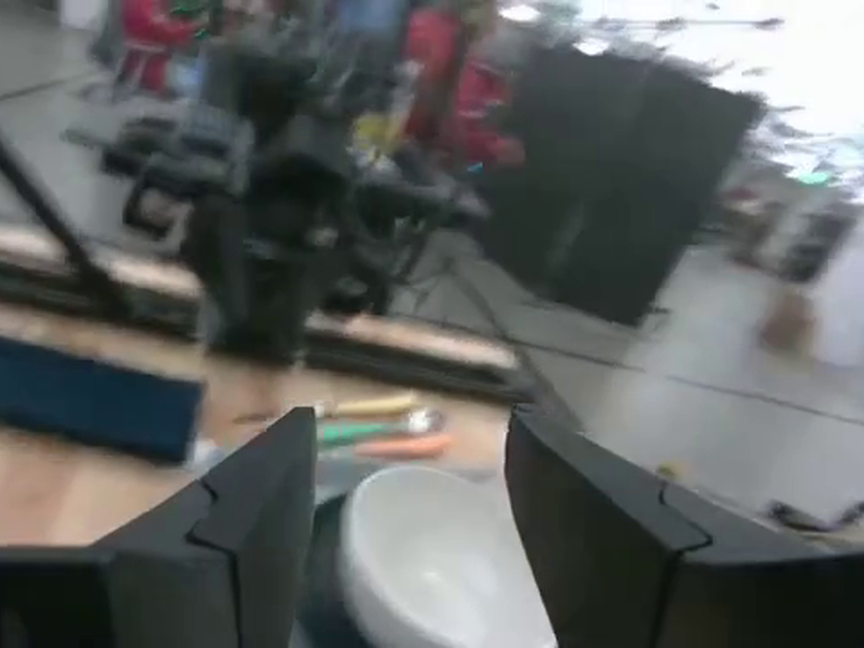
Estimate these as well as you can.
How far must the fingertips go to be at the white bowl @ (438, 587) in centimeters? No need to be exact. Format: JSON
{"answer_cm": 34}
